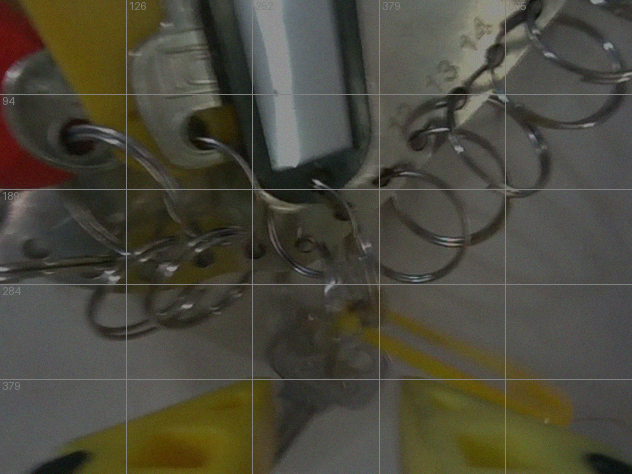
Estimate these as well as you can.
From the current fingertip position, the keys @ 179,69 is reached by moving 0.9in to the left, 2.4in up and 0.0in forward.
